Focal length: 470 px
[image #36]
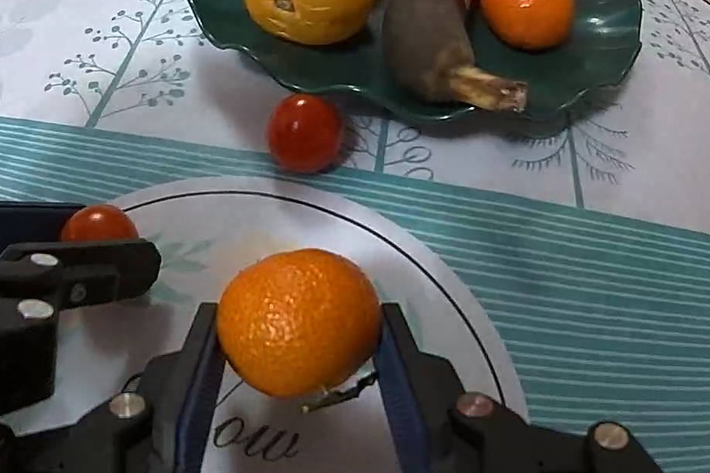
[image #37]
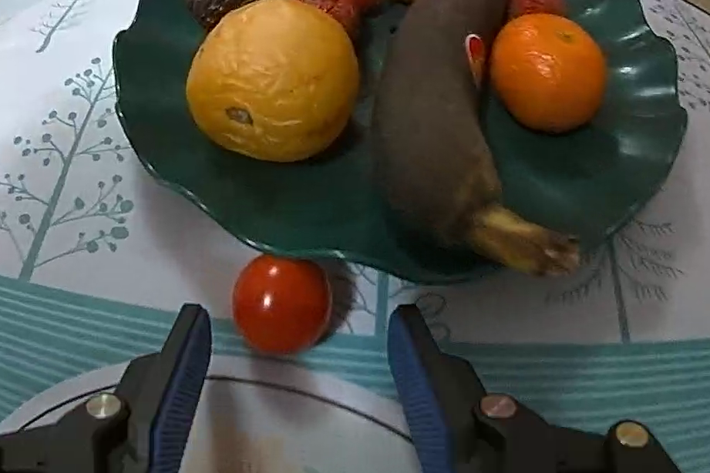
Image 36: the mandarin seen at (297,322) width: 38 mm
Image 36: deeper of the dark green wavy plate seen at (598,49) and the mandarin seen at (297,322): the dark green wavy plate
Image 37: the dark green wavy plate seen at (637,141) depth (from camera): 137 mm
